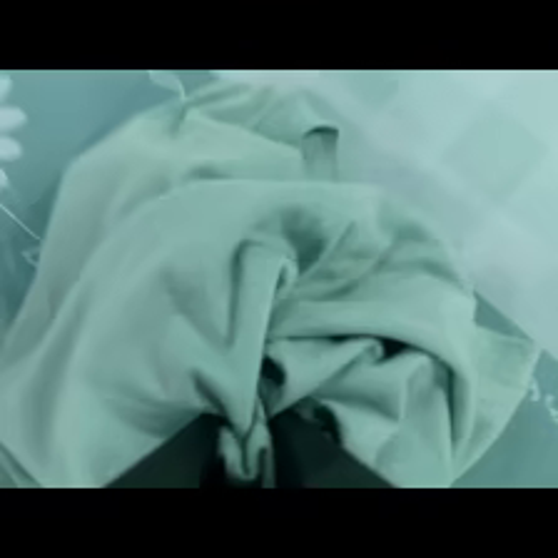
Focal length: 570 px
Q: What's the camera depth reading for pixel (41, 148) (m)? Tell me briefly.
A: The depth is 0.317 m.
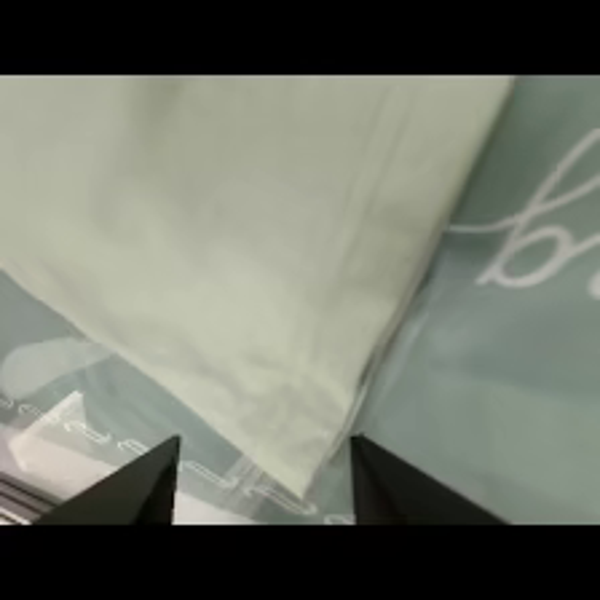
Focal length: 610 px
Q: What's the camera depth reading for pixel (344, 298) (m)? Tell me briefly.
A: The depth is 0.185 m.
